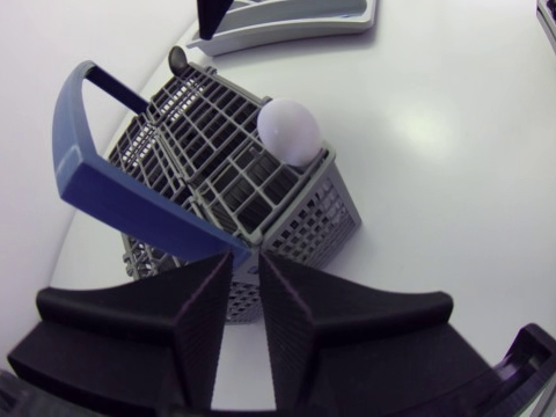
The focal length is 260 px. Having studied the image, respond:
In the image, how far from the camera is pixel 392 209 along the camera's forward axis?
21.8 centimetres

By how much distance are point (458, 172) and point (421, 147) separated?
44 mm

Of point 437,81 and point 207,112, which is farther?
point 437,81

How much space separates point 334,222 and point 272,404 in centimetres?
17.7

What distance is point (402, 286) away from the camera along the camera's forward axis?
19.2 centimetres

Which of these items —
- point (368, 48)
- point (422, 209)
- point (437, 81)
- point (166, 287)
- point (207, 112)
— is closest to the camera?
point (166, 287)

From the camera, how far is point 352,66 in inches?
11.46

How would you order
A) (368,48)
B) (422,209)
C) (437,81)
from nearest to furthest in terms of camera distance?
1. (422,209)
2. (437,81)
3. (368,48)

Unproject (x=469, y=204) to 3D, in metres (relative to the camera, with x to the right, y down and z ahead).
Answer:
(0.168, 0.000, 0.185)

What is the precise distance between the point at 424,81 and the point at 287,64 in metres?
0.201

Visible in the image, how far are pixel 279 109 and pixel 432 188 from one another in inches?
6.32

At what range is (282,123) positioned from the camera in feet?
0.432

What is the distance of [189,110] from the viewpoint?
0.195 metres

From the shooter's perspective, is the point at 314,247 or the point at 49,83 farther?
the point at 49,83

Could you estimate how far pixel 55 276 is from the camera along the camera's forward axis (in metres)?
0.481

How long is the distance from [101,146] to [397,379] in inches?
28.41

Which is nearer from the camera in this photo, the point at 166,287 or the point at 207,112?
the point at 166,287

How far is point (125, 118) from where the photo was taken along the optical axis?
22.15 inches

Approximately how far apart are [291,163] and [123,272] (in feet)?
1.129

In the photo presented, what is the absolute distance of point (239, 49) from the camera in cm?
41.4

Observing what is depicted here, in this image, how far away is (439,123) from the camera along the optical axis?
21.9 cm

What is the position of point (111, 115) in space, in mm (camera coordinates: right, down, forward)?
(-425, -238, 547)

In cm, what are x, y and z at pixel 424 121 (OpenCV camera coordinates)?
(15.2, -8.4, 22.7)
